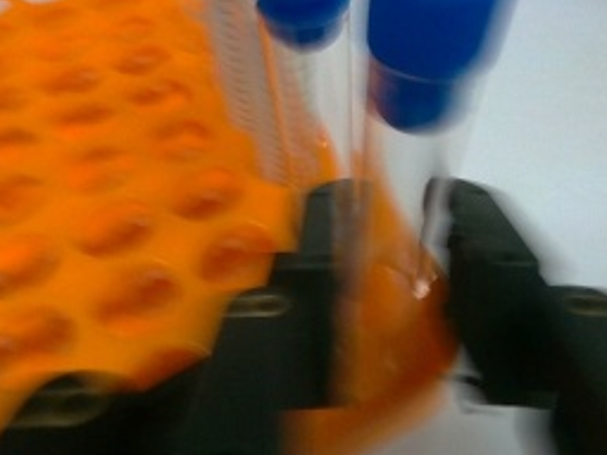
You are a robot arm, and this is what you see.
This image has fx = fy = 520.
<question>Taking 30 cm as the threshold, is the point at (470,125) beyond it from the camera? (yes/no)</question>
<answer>No</answer>
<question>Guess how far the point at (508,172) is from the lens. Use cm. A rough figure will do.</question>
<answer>Maybe 19 cm.</answer>
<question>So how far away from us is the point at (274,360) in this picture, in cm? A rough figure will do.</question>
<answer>Looks like 6 cm.</answer>
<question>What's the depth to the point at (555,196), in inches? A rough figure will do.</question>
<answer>The depth is 7 in.</answer>
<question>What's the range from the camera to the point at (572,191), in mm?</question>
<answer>I'd estimate 183 mm.</answer>
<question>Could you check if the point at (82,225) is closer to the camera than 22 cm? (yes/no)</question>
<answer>Yes</answer>
